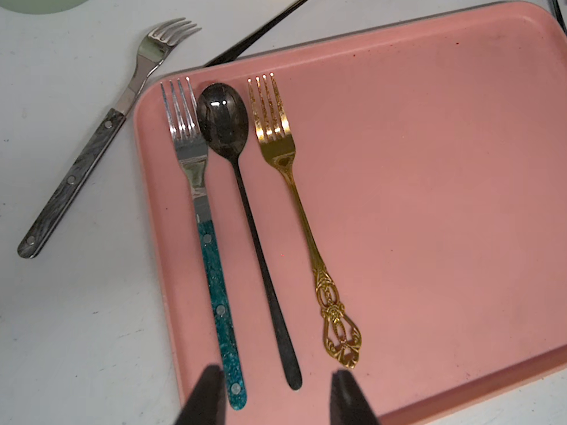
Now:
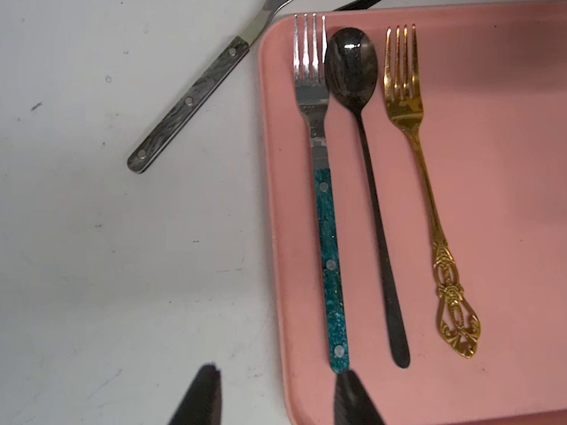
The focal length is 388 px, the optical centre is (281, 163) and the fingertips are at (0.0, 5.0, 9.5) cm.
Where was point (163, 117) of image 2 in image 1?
[48, 200]
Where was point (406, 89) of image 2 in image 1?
[276, 132]
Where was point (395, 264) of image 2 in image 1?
[281, 297]
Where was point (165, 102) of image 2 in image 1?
[50, 184]
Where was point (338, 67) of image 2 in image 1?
[209, 123]
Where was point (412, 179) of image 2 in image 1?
[290, 213]
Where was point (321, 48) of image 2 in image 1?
[192, 107]
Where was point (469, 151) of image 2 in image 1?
[340, 177]
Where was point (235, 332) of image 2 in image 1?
[141, 390]
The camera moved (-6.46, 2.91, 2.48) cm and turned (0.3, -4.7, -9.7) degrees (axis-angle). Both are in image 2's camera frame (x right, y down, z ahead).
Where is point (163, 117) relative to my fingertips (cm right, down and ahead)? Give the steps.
Match in image 1: (48, 200)
Lens distortion: small
Corrected for the turn = (48, 200) rotated by (-0.3, 4.7, 9.7) degrees = (86, 165)
Parallax in x = 86 - 163 = -77 px
Pixels from centre = 86 - 281 = -195 px
Depth = (focal length * move right - pixels from centre * move ahead) / parallax = (388 * (-6.46) - (-195) * 2.48) / (-77) = (-2506.48 - (-483.6)) / (-77) = -2022.88 / (-77) = 26.3 cm
Right of the camera ~ -8.0 cm
Down from the camera ~ -2.9 cm
Offset = (right, down, depth) - fingertips = (-8.0, -2.9, 26.3) - (0.0, 5.0, 9.5) = (-8.0, -7.9, 16.8) cm
Between the fingers? no
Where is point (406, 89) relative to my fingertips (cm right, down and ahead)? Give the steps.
Match in image 1: (276, 132)
Lens distortion: small
Corrected for the turn = (276, 132) rotated by (-0.3, 4.7, 9.7) degrees = (313, 136)
Parallax in x = 313 - 406 = -93 px
Pixels from centre = 313 - 281 = 32 px
Depth = (focal length * move right - pixels from centre * move ahead) / parallax = (388 * (-6.46) - 32 * 2.48) / (-93) = (-2506.48 - 79.36) / (-93) = -2585.84 / (-93) = 27.8 cm
Right of the camera ~ 9.0 cm
Down from the camera ~ -5.0 cm
Offset = (right, down, depth) - fingertips = (9.0, -5.0, 27.8) - (0.0, 5.0, 9.5) = (9.0, -10.0, 18.3) cm
Between the fingers? no
